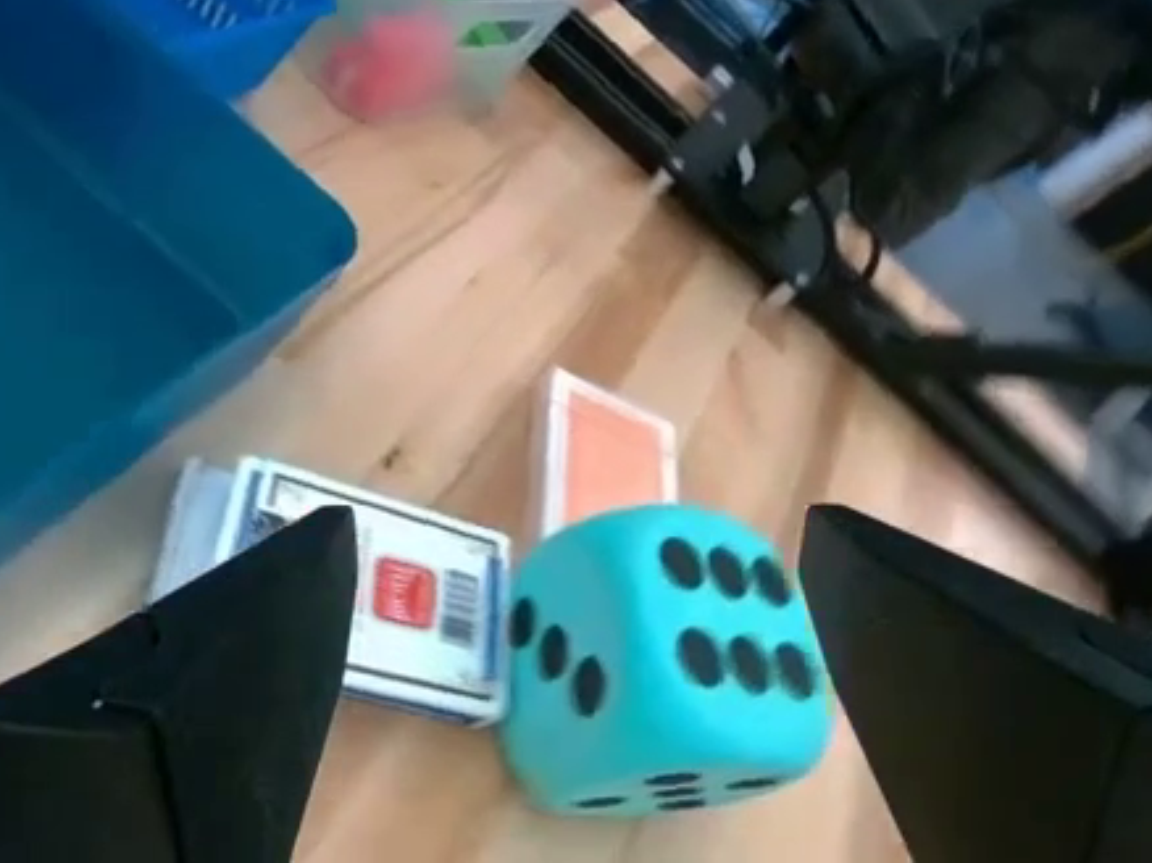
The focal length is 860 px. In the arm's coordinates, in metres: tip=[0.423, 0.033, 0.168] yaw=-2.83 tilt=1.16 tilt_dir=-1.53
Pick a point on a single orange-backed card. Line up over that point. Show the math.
Single orange-backed card: pixel (608, 453)
Going straight down, the gripper lands at: (205, 855)
Error right in the picture: about 0.123 m
Error up in the picture: about 0.166 m
Picture right, in the arm's axes = (cos(yaw), sin(yaw)) = (cos(-2.83), sin(-2.83)) = (-0.952, -0.307)
Picture up, in the arm's axes = (-sin(yaw), cos(yaw)) = (0.307, -0.952)
Move = error right * picture right + error up * picture up = 0.123 * (-0.952, -0.307) + 0.166 * (0.307, -0.952) = (-0.066, -0.196) m
New position = tip + move = (0.423, 0.033) + (-0.066, -0.196) = (0.357, -0.163) m
Length of the move = sqrt((-0.066)^2 + (-0.196)^2) = 0.207 m
Already lined up (within 0.02 m)? 0.207 >= 0.02, so no
